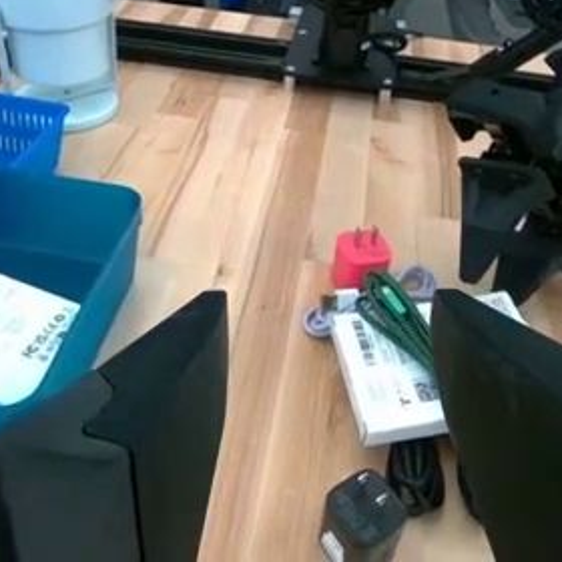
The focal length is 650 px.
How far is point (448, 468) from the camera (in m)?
0.365
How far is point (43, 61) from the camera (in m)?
0.582
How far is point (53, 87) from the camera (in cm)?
60.0
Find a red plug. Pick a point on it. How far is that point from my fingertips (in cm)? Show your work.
Where the fingertips would meet: pixel (337, 320), depth ≈ 11.0 cm
Red plug: pixel (364, 253), depth ≈ 45.4 cm
Forward = object depth − fingertip depth = 45.4 − 11.0 = 34.4 cm
Right of the fingertips ≈ 5.1 cm
Down from the fingertips ≈ 1.3 cm
Distance = √(forward² + right² + down²) = √(34.4² + 5.1² + 1.3²) = 34.8 cm
